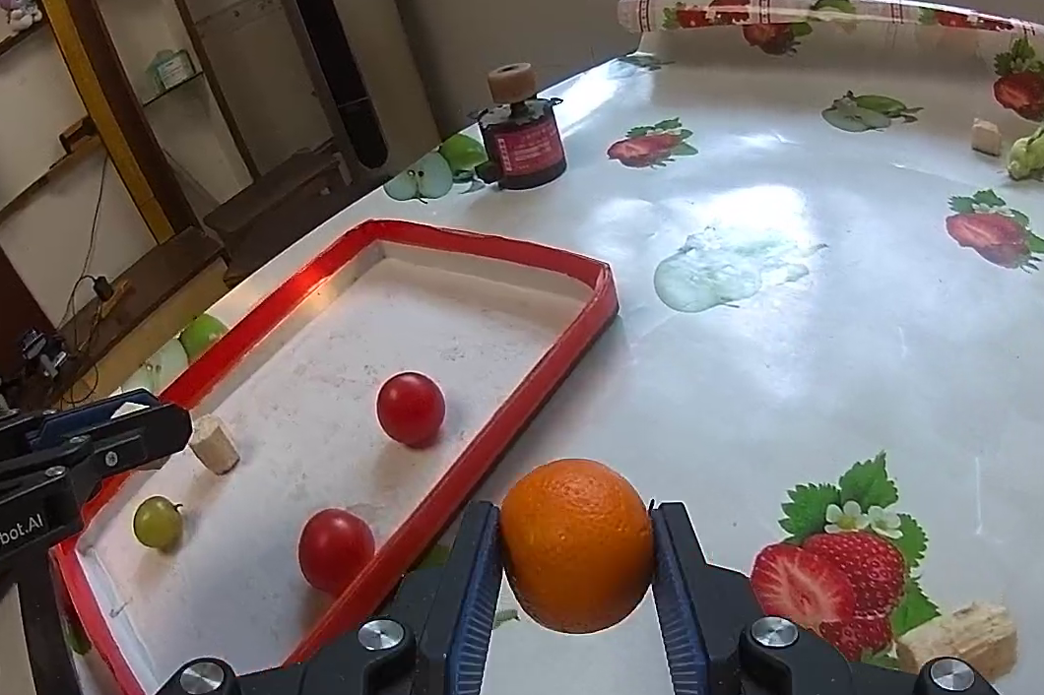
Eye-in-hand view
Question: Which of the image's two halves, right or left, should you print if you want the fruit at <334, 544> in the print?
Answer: left

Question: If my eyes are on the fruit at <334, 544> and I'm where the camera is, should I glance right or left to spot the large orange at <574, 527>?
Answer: right

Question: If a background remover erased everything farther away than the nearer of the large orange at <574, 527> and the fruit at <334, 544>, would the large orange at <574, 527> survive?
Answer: yes

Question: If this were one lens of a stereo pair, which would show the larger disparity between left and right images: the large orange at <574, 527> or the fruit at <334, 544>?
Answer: the large orange

